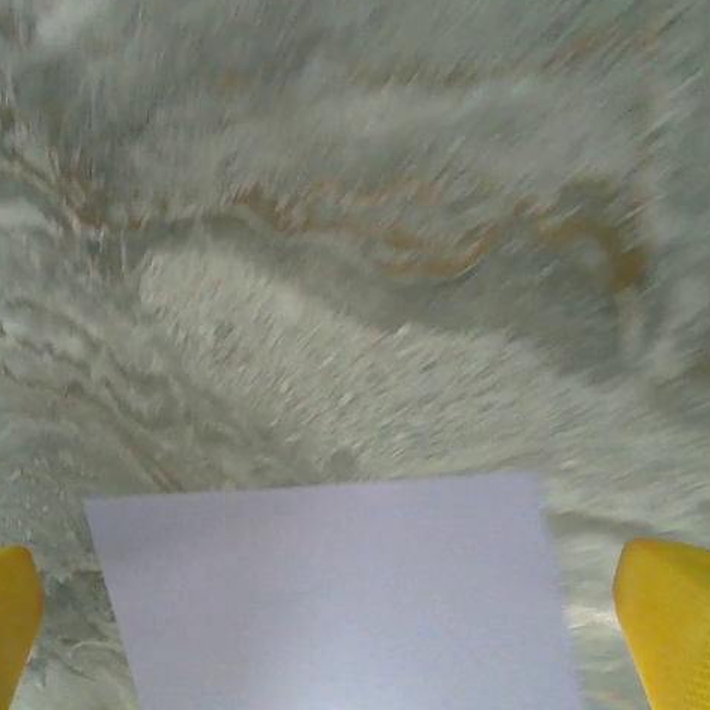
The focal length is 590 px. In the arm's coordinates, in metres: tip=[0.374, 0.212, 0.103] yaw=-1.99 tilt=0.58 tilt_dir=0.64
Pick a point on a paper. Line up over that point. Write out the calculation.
Paper: at (383, 596)
Spot straight below the gripper: (479, 427)
Error right in the image ≈ -0.030 m
Error up in the image ≈ -0.063 m
Image right, in the arm's axes = (cos(yaw), sin(yaw)) = (cos(-1.99), sin(-1.99)) = (-0.407, -0.913)
Image up, in the arm's axes = (-sin(yaw), cos(yaw)) = (0.913, -0.407)
Move = error right × image right + error up × image up = -0.030 × (-0.407, -0.913) + (-0.063) × (0.913, -0.407) = (-0.045, 0.053) m
Target = tip + move = (0.374, 0.212) + (-0.045, 0.053) = (0.329, 0.265) m
Length of the move = √((-0.045)² + 0.053²) = 0.070 m
Lined up before moving (within 0.02 m)? 0.070 ≥ 0.02, so no
